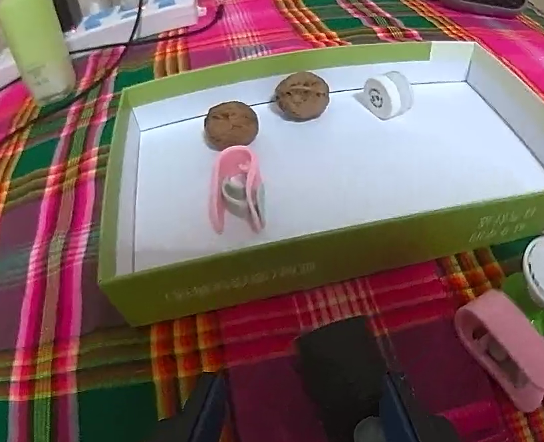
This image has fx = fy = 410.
Question: i need the depth for the point at column 247, row 139
Answer: 22.7 centimeters

Question: i need the depth for the point at column 19, row 236
Answer: 21.5 centimeters

Question: i need the depth for the point at column 141, row 350
Answer: 15.8 centimeters

Question: i need the depth for the point at column 402, row 407
Answer: 9.1 centimeters

Question: i need the depth for the point at column 455, row 248
Answer: 16.9 centimeters

Question: i need the depth for the point at column 94, row 335
Answer: 16.4 centimeters

Question: Depth of the point at column 173, row 58 from the viewer?
Answer: 33.0 centimeters

